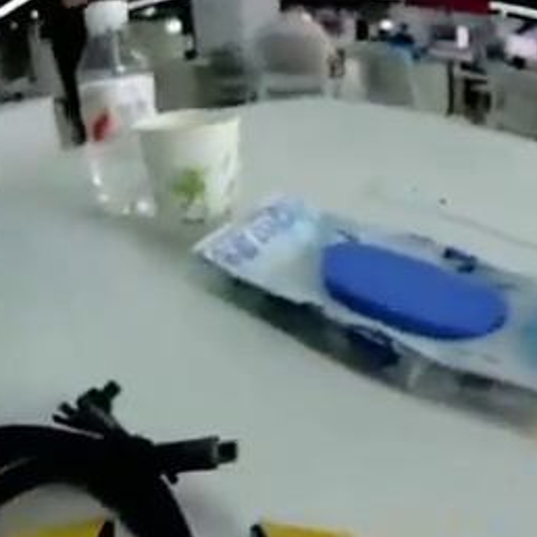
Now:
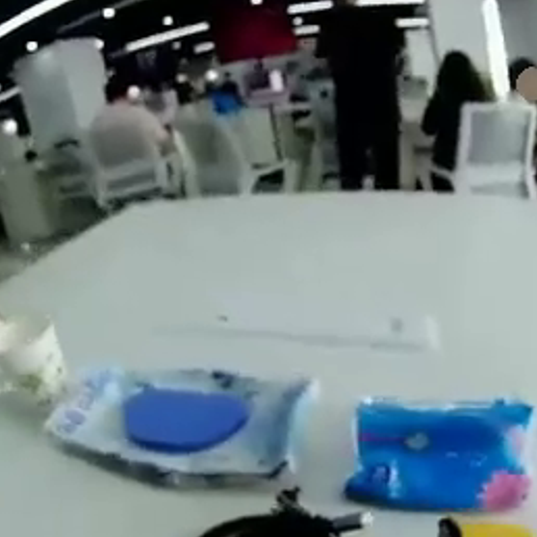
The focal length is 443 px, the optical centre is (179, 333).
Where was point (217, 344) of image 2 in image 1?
[437, 225]
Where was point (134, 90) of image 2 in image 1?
[309, 11]
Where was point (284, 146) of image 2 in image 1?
[456, 103]
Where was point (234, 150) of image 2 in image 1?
[410, 90]
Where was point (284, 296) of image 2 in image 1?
[509, 206]
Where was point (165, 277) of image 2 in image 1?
[358, 151]
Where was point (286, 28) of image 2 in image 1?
out of view
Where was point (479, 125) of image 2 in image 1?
out of view
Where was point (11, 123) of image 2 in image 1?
[175, 23]
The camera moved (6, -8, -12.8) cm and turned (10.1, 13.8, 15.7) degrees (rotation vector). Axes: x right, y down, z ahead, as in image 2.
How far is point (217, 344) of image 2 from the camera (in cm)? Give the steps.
In image 1: (437, 225)
Lens distortion: too large to triangulate
Estimated depth ≈ 46.6 cm
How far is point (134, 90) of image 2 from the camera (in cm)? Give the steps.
In image 1: (309, 11)
Lens distortion: too large to triangulate
Estimated depth ≈ 296.8 cm
